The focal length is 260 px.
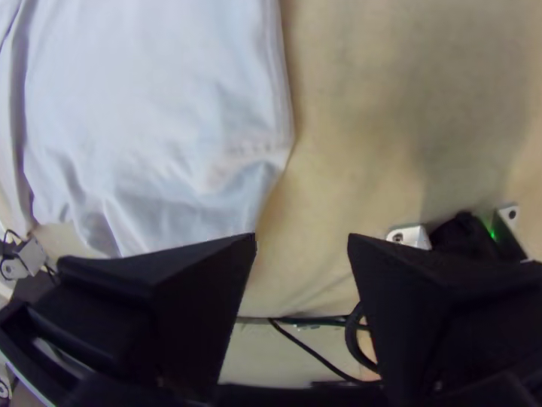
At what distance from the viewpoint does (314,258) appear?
19.1 centimetres

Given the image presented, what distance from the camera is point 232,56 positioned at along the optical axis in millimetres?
118

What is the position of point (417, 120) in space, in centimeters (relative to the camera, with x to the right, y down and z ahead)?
(7.8, -4.3, 11.7)

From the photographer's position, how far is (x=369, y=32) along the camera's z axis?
0.319ft

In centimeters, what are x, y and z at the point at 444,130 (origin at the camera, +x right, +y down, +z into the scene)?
(9.6, -3.9, 11.6)

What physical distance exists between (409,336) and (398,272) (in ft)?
0.060

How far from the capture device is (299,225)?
17.4 centimetres

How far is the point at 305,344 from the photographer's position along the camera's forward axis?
0.291m

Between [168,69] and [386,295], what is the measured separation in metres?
0.154

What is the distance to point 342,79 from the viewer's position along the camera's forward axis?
11.5 cm

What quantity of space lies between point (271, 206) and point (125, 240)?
15.7cm

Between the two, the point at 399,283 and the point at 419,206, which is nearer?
the point at 399,283

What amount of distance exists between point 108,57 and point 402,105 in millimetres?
189

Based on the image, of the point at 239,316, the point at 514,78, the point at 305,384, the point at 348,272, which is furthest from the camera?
the point at 305,384

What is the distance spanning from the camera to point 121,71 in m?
0.135

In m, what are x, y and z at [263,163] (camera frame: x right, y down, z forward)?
(-0.004, -0.023, 0.150)

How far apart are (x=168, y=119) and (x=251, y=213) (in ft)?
0.264

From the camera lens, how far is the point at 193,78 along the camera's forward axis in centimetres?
13.0

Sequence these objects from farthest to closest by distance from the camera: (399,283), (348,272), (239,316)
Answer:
(239,316) > (348,272) > (399,283)

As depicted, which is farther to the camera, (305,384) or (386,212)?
(305,384)

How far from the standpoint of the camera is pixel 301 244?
7.24 inches

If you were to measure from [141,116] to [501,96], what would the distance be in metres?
0.227

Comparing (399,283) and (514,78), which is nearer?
(399,283)
